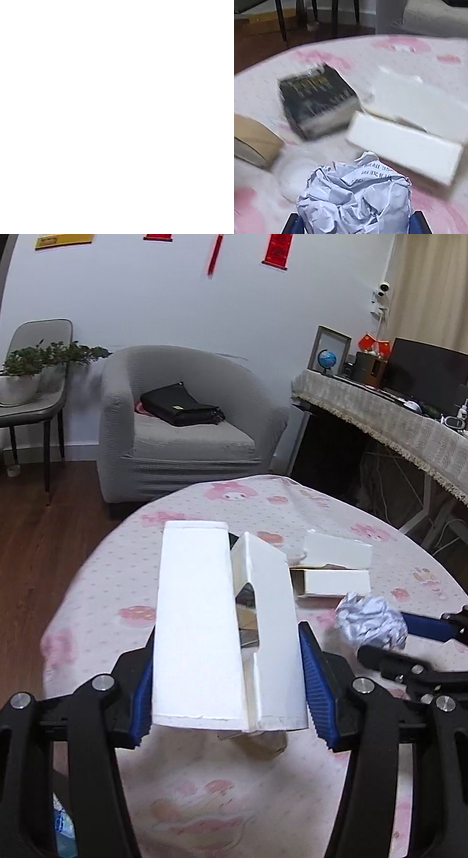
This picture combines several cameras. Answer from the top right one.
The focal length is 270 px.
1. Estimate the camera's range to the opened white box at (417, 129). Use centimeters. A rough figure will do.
About 17 centimeters.
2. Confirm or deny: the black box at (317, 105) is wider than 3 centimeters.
yes
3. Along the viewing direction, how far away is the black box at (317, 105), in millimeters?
It's roughly 207 millimeters from the lens.
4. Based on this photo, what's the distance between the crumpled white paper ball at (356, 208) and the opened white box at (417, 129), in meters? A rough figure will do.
Straight line: 0.08 meters.
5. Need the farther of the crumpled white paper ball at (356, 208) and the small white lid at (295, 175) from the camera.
The small white lid, by depth.
